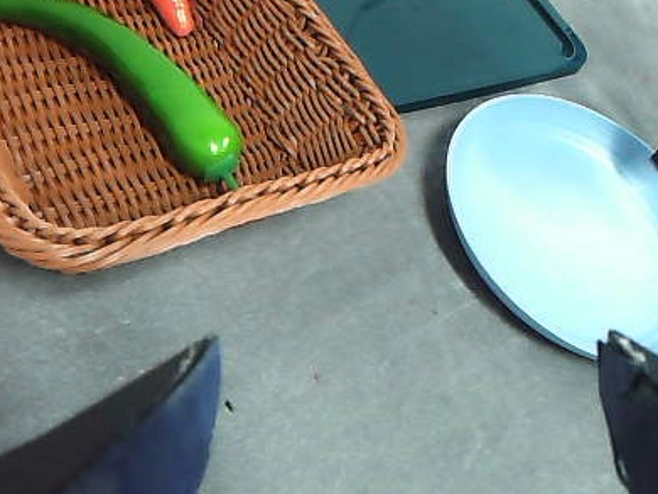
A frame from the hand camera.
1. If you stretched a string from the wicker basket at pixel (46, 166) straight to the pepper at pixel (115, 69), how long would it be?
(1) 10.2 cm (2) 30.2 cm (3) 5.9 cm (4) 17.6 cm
(3)
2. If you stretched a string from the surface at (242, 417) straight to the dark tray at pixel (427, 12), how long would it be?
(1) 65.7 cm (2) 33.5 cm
(2)
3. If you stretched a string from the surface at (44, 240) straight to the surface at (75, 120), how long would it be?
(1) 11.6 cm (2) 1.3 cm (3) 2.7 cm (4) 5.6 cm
(1)
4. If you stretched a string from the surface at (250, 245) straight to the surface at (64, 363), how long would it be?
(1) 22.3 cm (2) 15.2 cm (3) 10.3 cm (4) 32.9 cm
(3)
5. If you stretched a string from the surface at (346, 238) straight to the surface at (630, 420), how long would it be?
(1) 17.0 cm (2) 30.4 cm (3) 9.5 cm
(2)
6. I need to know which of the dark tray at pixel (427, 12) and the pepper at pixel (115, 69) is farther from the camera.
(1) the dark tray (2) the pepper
(1)
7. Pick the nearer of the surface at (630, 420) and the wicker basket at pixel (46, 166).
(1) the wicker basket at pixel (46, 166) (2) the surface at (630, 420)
(2)
